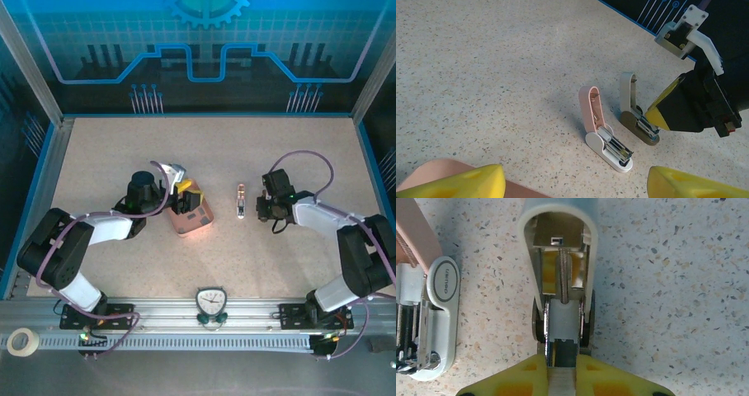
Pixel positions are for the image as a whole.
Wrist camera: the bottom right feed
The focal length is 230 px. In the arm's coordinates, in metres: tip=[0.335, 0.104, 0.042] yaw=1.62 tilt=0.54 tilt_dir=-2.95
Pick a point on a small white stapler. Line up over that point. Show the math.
Small white stapler: pixel (435, 309)
Where the gripper would land: (563, 361)
Gap right in the picture ≈ -0.068 m
Gap up in the picture ≈ 0.022 m
Picture right, in the arm's axes = (cos(yaw), sin(yaw)) = (cos(1.62), sin(1.62)) = (-0.049, 0.999)
Picture up, in the arm's axes = (-sin(yaw), cos(yaw)) = (-0.999, -0.049)
Move = gap right · picture right + gap up · picture up = -0.068 · (-0.049, 0.999) + 0.022 · (-0.999, -0.049) = (-0.019, -0.069) m
New position = tip + move = (0.335, 0.104) + (-0.019, -0.069) = (0.316, 0.035) m
Length of the move = √((-0.019)² + (-0.069)²) = 0.072 m
Lined up already (within 0.02 m)? 0.072 ≥ 0.02, so no
